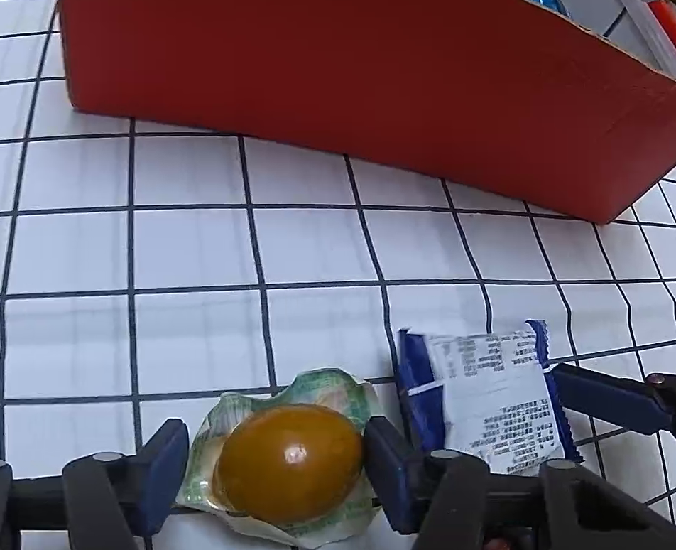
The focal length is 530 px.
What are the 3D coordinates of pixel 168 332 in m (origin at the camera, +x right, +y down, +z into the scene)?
(-0.059, 0.020, 0.180)

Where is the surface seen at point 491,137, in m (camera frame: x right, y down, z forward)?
(0.068, -0.060, 0.220)

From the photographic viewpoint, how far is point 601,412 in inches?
7.38

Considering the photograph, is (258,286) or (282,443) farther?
(258,286)

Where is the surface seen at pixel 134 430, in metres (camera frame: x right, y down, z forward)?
(-0.066, 0.051, 0.161)

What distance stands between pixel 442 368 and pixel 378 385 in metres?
0.025

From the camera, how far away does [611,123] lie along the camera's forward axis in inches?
7.87

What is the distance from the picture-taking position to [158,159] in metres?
0.211

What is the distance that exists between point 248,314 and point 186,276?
0.027m

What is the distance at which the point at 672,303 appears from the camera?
0.901 feet

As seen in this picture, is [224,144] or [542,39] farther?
[224,144]

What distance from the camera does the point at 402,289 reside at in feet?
0.713

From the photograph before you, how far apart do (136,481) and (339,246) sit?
138 millimetres

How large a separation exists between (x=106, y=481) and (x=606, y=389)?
0.177 metres

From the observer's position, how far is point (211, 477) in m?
0.141

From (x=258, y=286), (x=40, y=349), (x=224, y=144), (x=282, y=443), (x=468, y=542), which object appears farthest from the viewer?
(x=224, y=144)

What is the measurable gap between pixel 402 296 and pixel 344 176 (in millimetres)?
60

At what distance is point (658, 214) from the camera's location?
0.308 metres

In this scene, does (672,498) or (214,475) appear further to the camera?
(672,498)

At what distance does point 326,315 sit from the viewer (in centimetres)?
20.2

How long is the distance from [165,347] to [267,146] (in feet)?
0.336

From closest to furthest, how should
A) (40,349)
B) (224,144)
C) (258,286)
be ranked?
(40,349) < (258,286) < (224,144)

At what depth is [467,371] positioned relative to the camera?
19.0cm
